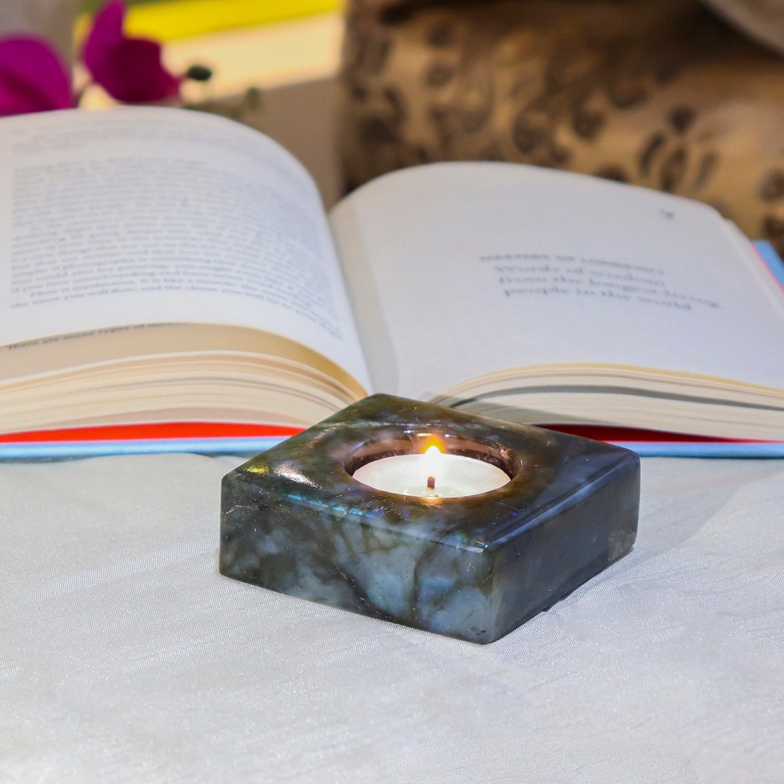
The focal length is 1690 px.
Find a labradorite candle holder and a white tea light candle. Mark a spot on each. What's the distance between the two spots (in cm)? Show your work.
Labradorite candle holder: at (429, 536), depth ≈ 37.4 cm
White tea light candle: at (432, 474), depth ≈ 41.7 cm
Offset across the image ≈ 1.2 cm
Depth offset = 41.7 − 37.4 = 4.3 cm
Straight-line distance = √(offset across the image² + depth offset²) = √(1.2² + 4.3²) = 4.5 cm
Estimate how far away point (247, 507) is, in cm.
39.7
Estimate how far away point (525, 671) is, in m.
0.371
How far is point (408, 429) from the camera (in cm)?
43.1
